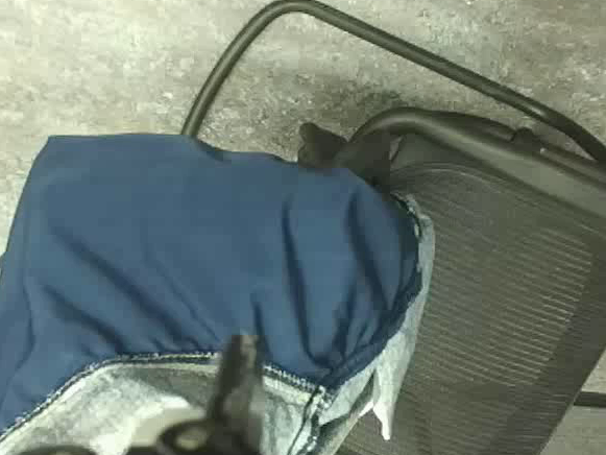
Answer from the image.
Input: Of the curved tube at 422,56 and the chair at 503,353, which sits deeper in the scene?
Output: curved tube
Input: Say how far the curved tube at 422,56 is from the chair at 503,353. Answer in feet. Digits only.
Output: 1.8
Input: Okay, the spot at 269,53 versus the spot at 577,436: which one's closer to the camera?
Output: spot at 269,53
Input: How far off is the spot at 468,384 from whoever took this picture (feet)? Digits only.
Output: 3.5
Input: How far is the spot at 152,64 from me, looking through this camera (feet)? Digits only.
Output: 4.3
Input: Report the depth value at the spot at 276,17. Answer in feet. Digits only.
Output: 4.3
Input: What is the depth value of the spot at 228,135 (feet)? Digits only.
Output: 4.5
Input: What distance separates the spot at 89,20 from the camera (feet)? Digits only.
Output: 4.2
